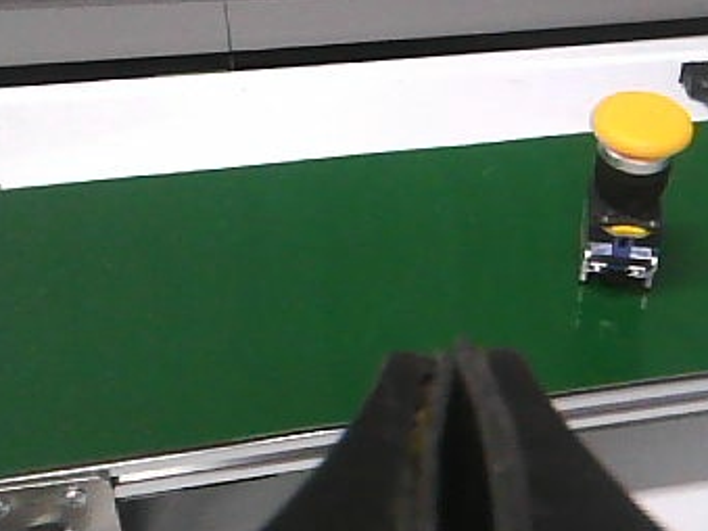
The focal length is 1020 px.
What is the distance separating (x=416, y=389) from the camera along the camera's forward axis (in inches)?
4.21

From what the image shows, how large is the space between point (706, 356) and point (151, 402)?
0.21m

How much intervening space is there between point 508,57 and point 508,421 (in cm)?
57.7

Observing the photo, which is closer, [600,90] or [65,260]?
[65,260]

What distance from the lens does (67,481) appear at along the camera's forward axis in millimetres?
363

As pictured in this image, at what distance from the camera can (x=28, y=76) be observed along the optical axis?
641mm

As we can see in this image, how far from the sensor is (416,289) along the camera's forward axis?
416 mm

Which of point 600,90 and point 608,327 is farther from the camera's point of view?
point 600,90

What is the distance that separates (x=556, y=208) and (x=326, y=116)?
0.676 ft

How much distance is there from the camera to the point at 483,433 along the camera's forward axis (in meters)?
0.10

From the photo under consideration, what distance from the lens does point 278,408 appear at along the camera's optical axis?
0.38m

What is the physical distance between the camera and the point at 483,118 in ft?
1.98

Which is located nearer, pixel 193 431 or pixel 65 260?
pixel 193 431

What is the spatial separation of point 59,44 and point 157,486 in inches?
13.67

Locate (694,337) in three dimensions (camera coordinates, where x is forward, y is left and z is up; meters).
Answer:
(0.390, -0.131, -0.028)

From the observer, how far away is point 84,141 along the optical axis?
23.53 inches

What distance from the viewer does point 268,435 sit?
14.53 inches

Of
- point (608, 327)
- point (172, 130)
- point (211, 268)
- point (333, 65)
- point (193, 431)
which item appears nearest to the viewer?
point (193, 431)

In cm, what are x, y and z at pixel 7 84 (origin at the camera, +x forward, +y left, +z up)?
(64.2, 21.0, 11.1)

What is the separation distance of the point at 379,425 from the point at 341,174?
37.2 cm

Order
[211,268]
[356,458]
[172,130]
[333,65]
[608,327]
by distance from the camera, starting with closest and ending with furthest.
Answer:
[356,458], [608,327], [211,268], [172,130], [333,65]

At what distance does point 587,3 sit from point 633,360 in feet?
1.08

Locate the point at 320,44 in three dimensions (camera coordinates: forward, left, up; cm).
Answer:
(64.6, 2.1, 14.0)
